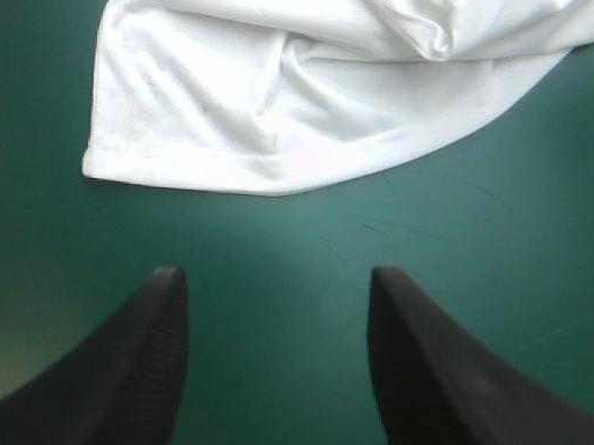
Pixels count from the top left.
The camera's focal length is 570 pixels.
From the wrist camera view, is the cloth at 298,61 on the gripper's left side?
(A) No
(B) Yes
(A)
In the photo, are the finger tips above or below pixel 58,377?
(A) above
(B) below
(A)
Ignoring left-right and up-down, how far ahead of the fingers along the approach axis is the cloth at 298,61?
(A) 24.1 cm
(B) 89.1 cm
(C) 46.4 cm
(A)
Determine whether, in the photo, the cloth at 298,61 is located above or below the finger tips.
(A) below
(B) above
(B)
